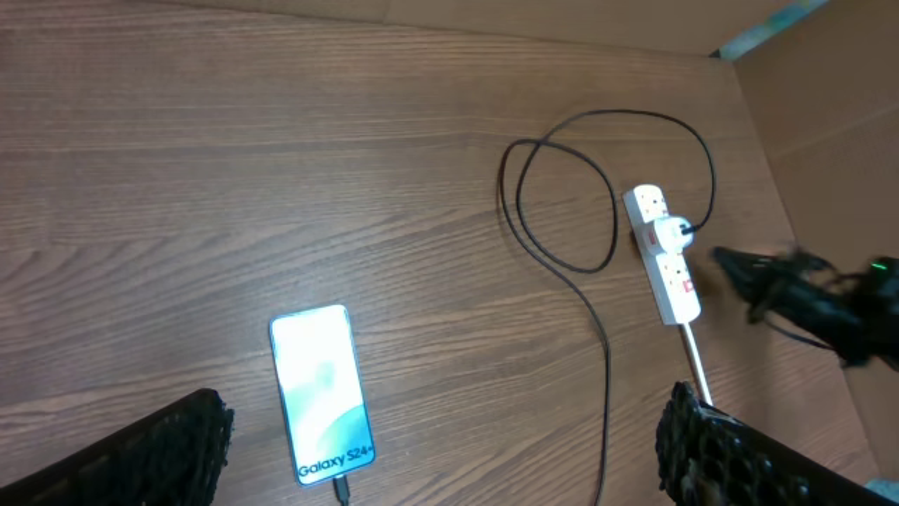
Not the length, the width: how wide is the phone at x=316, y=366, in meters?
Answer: approx. 0.074 m
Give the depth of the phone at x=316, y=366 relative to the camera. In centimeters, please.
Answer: approx. 44.5 cm
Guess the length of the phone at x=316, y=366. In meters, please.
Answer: approx. 0.160 m
